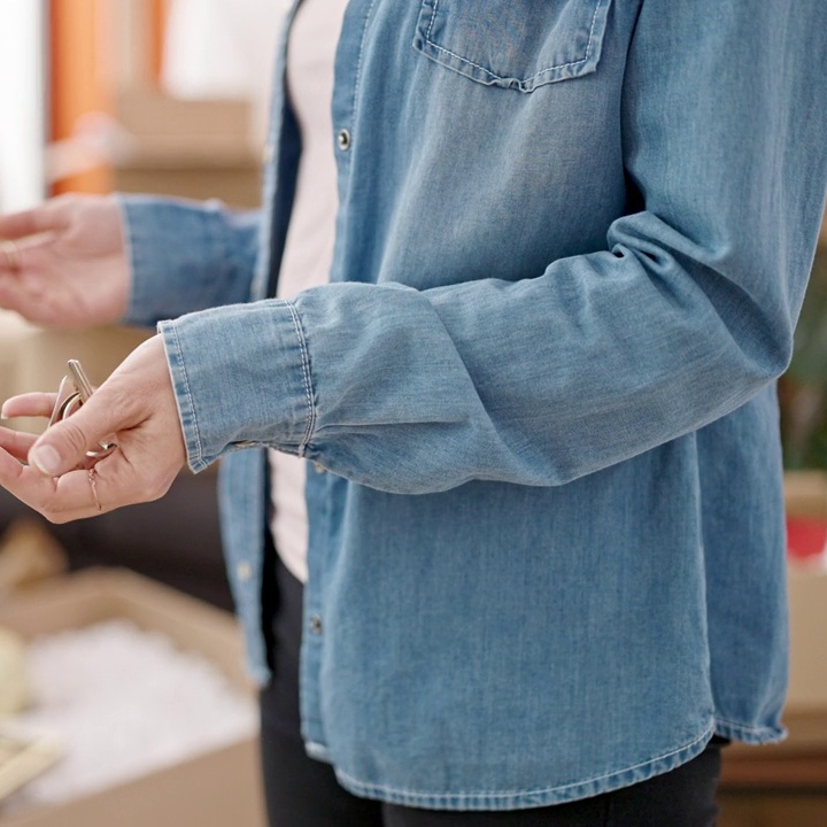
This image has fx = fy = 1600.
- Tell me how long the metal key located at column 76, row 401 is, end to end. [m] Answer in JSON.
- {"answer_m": 0.060}
